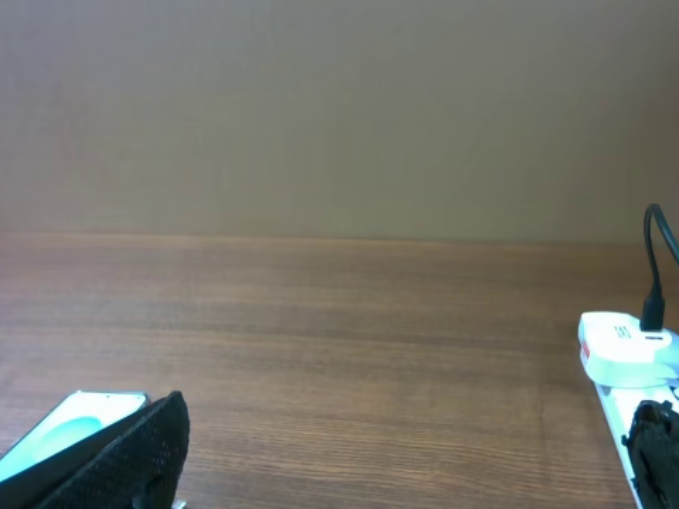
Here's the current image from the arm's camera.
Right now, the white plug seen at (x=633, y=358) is 0.285 m from the gripper tips.
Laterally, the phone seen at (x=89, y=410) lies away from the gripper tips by 0.244 m to the left.
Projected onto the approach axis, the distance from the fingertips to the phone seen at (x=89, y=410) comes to 0.190 m.
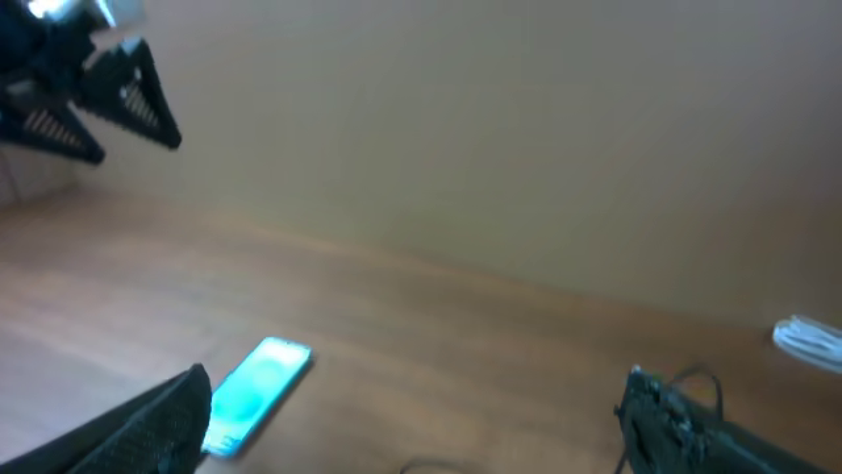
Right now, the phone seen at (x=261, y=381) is 0.432 m from the gripper tips.
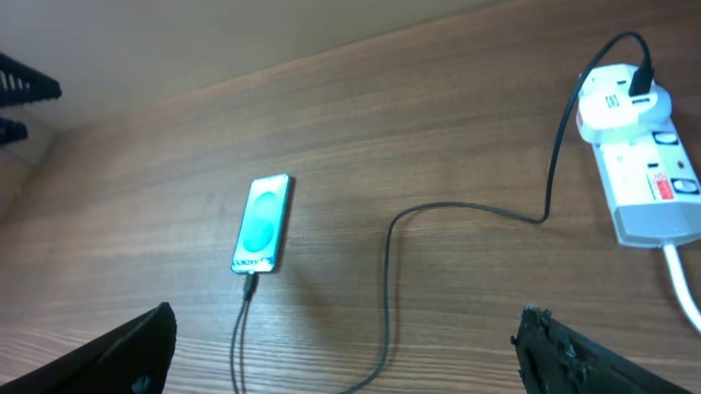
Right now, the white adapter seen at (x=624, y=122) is 0.364 m from the gripper tips.
